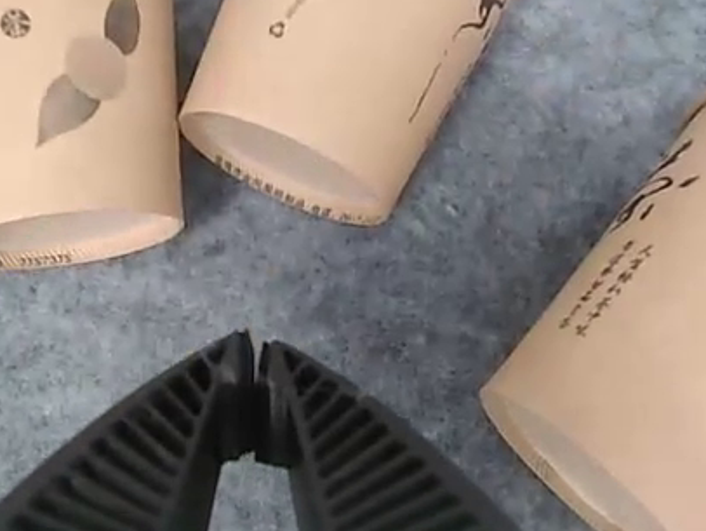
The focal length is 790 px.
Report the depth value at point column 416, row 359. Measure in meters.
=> 0.193
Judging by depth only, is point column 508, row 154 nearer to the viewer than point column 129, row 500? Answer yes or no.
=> No.
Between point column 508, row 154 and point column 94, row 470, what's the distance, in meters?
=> 0.147
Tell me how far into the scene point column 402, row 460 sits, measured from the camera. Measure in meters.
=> 0.101
